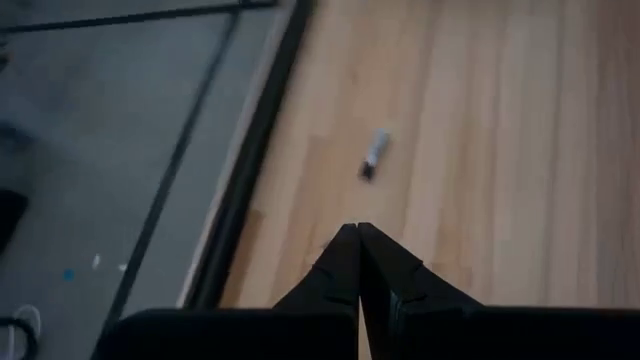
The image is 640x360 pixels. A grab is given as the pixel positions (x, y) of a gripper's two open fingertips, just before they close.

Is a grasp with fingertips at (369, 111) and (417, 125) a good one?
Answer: No

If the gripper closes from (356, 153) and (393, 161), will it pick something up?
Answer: Yes

